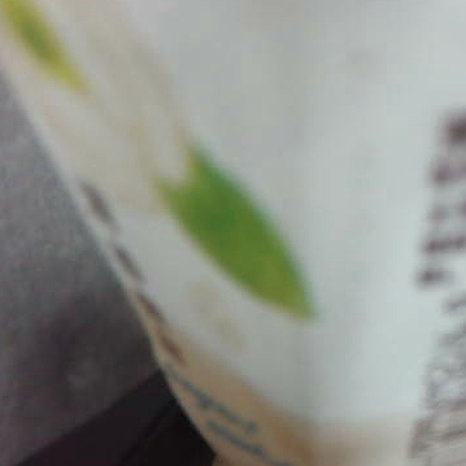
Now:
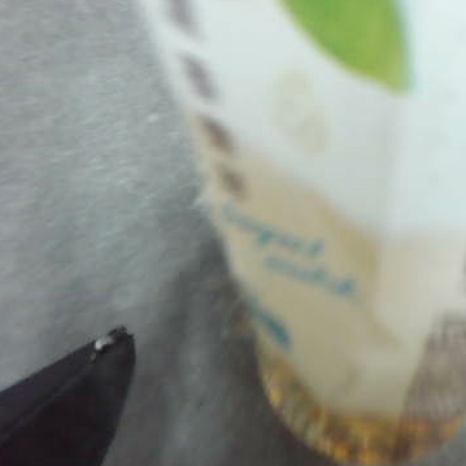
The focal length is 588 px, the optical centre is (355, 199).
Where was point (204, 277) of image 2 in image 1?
hidden
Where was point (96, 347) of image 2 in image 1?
on the gripper
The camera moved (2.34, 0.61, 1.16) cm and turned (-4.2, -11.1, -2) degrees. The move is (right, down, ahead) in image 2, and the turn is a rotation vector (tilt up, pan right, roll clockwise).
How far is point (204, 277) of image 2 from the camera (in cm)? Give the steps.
Match in image 1: hidden, so can't triangulate
Estimated depth ≈ 19.3 cm
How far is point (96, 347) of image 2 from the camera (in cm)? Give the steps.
Match in image 1: it moves with the camera, so can't triangulate
Estimated depth ≈ 11.0 cm
